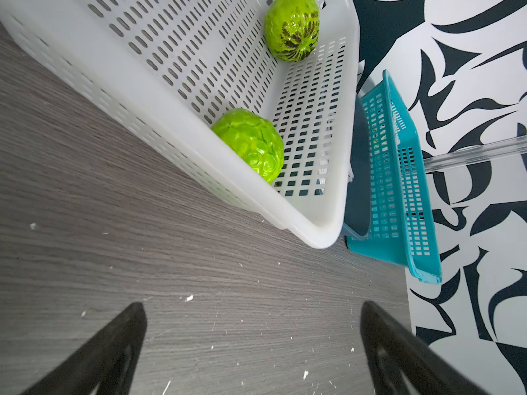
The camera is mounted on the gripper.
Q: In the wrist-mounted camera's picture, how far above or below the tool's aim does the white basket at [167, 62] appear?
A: up 9.5 cm
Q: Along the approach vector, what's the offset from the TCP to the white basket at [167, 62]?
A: roughly 17.1 cm
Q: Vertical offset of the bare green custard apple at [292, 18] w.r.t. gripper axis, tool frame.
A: up 14.2 cm
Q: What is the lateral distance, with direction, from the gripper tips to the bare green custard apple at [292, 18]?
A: right 5.5 cm
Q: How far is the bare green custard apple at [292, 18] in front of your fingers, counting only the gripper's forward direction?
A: roughly 27.1 cm
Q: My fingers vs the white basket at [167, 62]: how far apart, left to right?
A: left 7.5 cm
